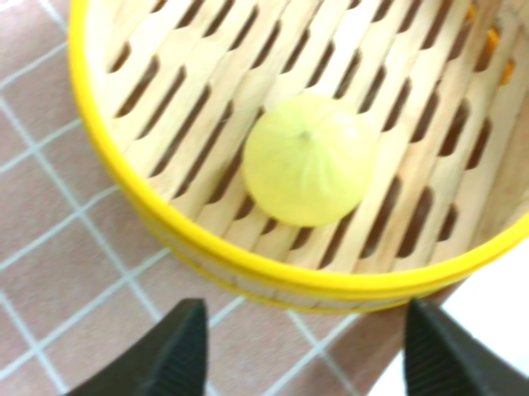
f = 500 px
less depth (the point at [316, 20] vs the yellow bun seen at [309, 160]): The yellow bun seen at [309, 160]
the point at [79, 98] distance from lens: 19.0 cm
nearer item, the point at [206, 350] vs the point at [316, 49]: The point at [206, 350]
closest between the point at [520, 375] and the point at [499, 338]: The point at [520, 375]
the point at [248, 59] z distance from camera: 24.4 cm
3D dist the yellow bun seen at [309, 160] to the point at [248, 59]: 8.0 cm
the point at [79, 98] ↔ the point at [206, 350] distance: 11.7 cm
